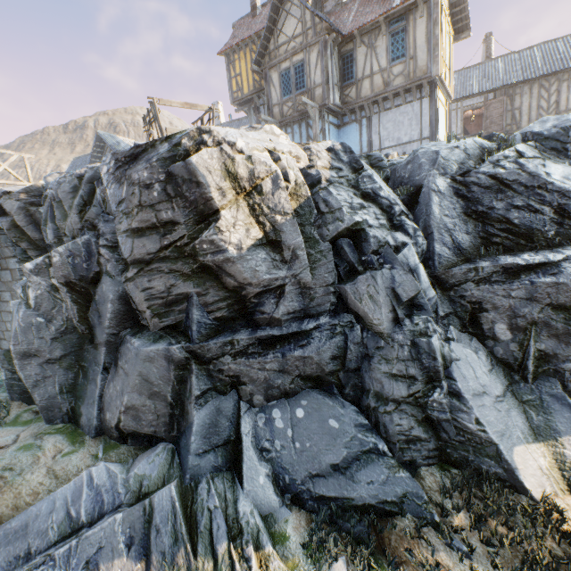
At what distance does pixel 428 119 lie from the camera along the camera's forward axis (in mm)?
13383

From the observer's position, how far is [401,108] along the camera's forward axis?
13977mm

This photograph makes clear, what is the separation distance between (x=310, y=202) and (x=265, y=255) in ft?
5.39

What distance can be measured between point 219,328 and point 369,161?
7218 mm

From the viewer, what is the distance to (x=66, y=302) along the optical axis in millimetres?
7227

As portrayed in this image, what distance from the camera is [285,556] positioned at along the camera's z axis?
471cm

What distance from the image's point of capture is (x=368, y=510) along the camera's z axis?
5.25m

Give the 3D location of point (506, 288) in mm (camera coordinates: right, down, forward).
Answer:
(5224, 74, 6754)

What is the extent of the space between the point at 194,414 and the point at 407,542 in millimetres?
4525

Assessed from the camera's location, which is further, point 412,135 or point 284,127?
point 284,127

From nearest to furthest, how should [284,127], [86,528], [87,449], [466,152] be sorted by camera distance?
[86,528]
[87,449]
[466,152]
[284,127]

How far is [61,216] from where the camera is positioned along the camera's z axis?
7648mm

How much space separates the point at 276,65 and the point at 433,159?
12190 mm

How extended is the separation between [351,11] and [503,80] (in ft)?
38.0

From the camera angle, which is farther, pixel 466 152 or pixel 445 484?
pixel 466 152

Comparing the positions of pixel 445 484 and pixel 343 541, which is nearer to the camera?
pixel 343 541

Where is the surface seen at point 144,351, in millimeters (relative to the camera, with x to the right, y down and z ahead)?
(-3080, 1457, 6258)

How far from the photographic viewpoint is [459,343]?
6.73 metres

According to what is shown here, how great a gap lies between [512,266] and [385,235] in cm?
315

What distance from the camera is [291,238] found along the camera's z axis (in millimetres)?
6363

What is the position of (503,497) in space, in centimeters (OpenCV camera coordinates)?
(401, 390, 525)

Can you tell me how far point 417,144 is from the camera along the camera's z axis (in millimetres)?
13859

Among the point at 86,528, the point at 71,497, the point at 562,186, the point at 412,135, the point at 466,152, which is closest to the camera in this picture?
the point at 86,528
